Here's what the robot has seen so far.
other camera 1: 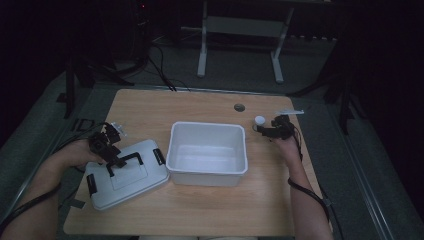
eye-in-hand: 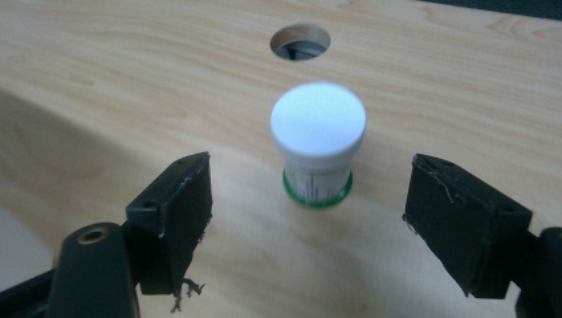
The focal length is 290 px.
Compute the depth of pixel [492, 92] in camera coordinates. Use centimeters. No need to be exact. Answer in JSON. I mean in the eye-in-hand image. {"answer_cm": 19}
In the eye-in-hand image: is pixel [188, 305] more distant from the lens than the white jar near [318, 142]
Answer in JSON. {"answer": true}
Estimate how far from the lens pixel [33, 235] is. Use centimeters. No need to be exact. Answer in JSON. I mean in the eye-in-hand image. {"answer_cm": 17}
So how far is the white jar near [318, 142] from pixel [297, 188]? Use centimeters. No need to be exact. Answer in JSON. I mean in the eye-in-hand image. {"answer_cm": 4}
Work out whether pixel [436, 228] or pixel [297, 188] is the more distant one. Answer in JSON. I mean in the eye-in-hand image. {"answer": "pixel [297, 188]"}
